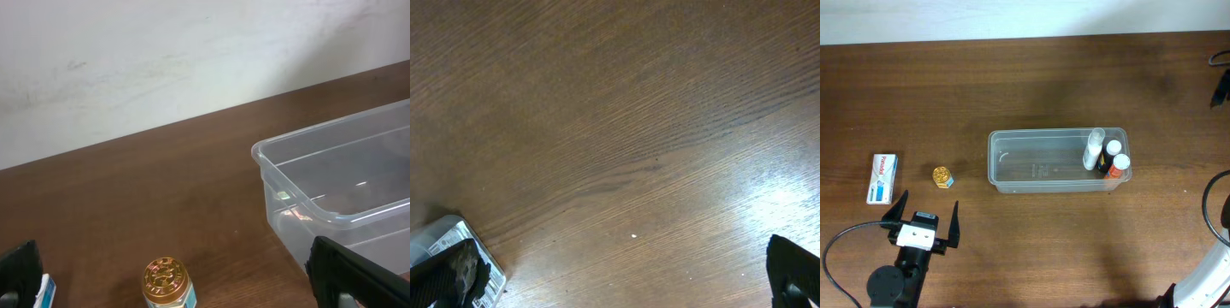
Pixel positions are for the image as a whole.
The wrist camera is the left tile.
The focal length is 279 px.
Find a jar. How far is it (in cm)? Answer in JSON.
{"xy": [166, 283], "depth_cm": 22.0}
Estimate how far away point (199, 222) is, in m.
0.35
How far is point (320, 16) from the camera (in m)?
0.61
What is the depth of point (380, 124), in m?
0.32
